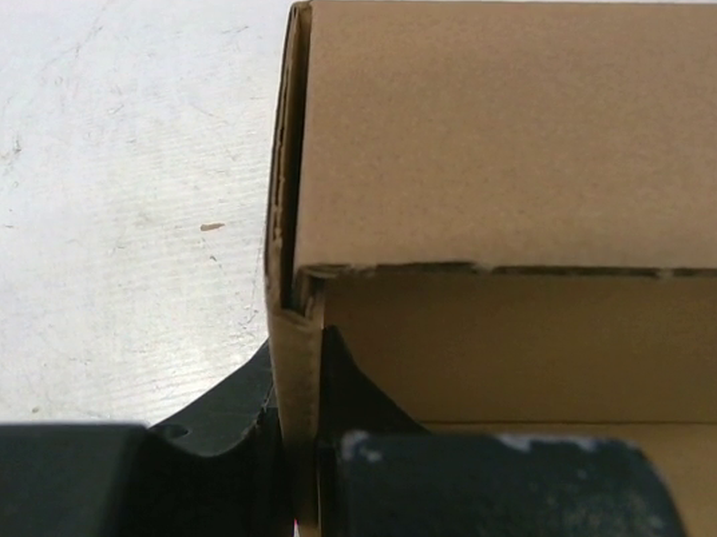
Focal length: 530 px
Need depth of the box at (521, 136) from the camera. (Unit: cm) 7.0
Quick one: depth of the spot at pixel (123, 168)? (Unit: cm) 27.9
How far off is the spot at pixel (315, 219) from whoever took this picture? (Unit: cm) 6.2
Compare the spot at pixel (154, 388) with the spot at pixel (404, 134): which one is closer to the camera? spot at pixel (404, 134)
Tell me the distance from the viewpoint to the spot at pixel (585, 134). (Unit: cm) 7.0
